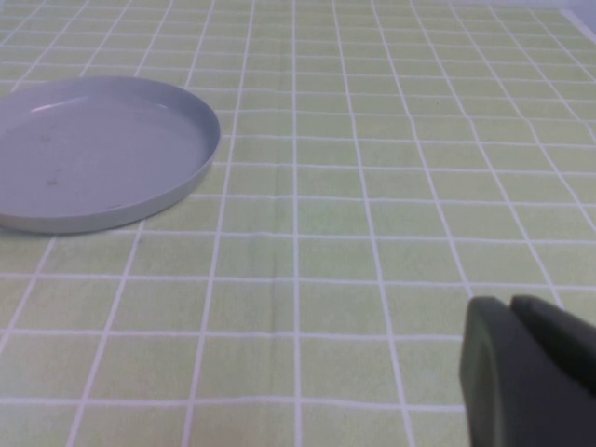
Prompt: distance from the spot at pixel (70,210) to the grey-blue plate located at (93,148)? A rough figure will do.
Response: approx 8 cm

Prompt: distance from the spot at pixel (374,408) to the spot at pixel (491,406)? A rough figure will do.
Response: approx 19 cm

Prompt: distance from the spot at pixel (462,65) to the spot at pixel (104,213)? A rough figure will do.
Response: approx 40 cm

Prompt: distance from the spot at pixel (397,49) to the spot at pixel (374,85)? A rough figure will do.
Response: approx 9 cm

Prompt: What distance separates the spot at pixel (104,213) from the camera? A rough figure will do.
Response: 34 cm or so.

